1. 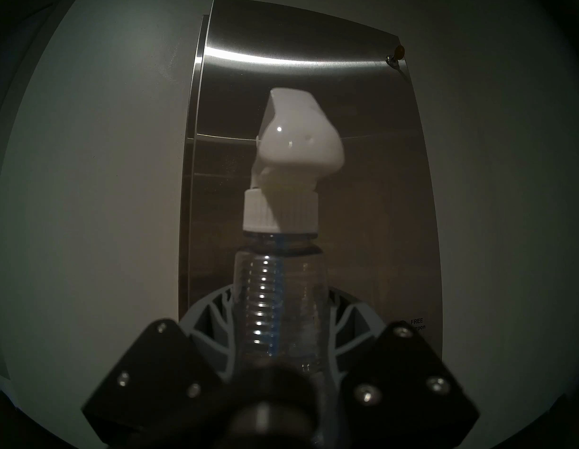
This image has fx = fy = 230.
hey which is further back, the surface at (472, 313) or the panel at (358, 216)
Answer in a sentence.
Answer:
The surface at (472, 313), it's more distant.
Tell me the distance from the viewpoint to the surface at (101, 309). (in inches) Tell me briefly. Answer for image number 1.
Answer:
8.0in from the camera.
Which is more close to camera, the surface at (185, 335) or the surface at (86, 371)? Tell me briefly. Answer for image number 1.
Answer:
The surface at (185, 335).
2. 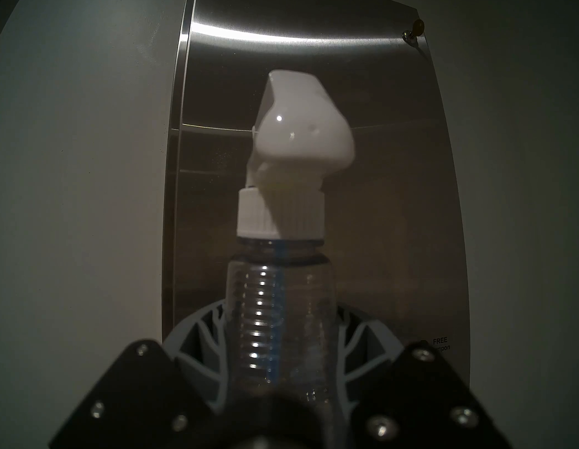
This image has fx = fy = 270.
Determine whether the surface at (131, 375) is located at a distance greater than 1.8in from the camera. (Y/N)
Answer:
Y
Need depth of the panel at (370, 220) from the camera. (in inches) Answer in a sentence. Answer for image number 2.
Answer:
I'd estimate 10.4in.
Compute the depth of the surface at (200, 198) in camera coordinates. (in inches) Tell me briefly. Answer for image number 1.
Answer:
Around 8.9in.
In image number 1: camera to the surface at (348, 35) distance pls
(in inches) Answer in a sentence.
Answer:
It's 11.9in away.
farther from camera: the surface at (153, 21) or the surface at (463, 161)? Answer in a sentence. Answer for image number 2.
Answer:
The farther one is the surface at (463, 161).
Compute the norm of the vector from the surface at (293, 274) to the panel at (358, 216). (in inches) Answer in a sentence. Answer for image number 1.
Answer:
I'd say 7.8in.
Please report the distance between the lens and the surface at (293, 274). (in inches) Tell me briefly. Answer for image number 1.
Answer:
Looks like 3.4in.
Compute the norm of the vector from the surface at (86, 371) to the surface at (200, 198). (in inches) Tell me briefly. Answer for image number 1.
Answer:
8.8in
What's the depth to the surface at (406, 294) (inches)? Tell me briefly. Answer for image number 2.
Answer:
10.3in, roughly.
